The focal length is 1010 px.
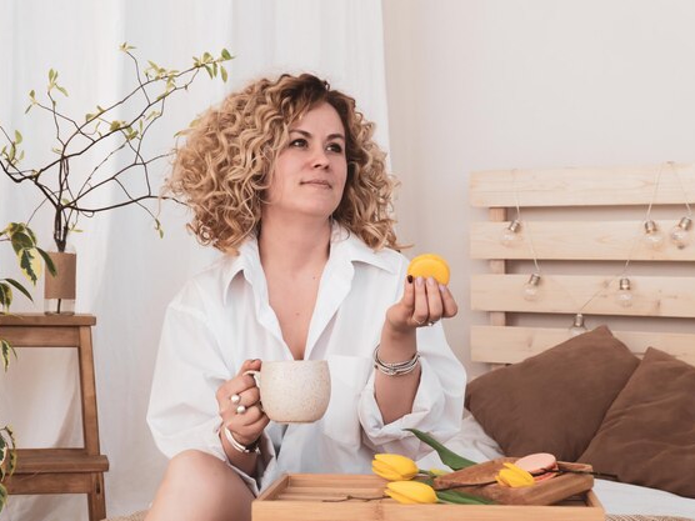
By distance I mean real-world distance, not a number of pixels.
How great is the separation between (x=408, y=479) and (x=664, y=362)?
1539 millimetres

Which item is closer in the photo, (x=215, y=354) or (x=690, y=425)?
(x=215, y=354)

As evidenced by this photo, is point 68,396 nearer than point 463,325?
Yes

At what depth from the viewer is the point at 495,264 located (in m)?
3.16

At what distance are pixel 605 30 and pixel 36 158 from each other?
5.87 feet

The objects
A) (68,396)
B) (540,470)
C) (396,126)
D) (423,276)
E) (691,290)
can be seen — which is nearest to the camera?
(540,470)

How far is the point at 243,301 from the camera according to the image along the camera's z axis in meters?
1.87

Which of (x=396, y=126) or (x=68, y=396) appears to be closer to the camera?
(x=68, y=396)

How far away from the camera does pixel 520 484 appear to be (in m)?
1.15

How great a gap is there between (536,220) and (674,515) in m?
1.26

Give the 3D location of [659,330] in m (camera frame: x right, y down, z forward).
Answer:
(0.91, 0.21, 2.97)

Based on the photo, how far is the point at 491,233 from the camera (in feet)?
10.3

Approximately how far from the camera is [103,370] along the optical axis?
7.61 feet

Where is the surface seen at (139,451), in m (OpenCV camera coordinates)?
(-0.49, 0.45, 2.38)

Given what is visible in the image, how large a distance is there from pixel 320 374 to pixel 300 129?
0.71m

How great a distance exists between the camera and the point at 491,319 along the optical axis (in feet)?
10.4

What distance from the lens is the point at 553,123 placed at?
3166mm

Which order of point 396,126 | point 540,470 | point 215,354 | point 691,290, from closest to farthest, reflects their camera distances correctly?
point 540,470 → point 215,354 → point 691,290 → point 396,126

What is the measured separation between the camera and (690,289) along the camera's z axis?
2845mm

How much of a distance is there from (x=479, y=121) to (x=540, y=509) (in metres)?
2.34

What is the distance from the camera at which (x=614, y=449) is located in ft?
7.92

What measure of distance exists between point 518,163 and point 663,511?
1.38m

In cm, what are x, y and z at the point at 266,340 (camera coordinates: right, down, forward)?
(-15, 14, 183)
